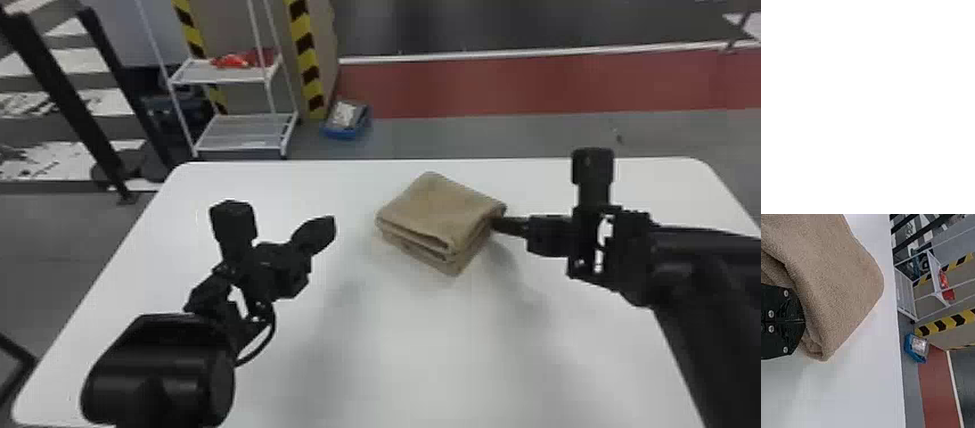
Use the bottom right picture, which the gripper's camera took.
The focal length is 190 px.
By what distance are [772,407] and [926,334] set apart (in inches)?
81.97

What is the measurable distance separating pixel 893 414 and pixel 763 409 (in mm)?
195

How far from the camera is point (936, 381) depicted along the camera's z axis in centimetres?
225.2

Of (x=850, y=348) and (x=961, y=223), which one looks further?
(x=961, y=223)

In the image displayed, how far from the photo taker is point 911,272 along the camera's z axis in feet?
8.358

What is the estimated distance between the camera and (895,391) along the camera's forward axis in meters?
0.324

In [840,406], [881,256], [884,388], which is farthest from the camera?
[881,256]

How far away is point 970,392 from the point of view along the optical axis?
2992mm

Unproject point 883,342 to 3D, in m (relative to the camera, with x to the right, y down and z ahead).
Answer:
(0.028, 0.039, 0.347)

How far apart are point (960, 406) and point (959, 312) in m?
1.423

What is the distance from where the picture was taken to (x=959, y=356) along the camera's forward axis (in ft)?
10.329

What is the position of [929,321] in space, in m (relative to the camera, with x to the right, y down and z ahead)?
(0.669, 0.005, 2.081)

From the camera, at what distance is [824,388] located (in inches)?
9.29

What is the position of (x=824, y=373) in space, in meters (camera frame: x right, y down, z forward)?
(-0.054, 0.065, 0.243)

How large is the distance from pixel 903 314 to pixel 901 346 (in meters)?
0.397

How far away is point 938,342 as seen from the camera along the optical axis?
2.360 m

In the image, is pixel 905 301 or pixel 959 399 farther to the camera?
pixel 959 399

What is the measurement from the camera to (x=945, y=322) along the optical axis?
1.978 meters

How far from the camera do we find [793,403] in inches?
8.02

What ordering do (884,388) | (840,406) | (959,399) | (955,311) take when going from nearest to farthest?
(840,406), (884,388), (955,311), (959,399)

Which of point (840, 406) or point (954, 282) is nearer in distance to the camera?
point (840, 406)

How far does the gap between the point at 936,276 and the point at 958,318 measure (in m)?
0.467

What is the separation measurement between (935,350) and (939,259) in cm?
115.0
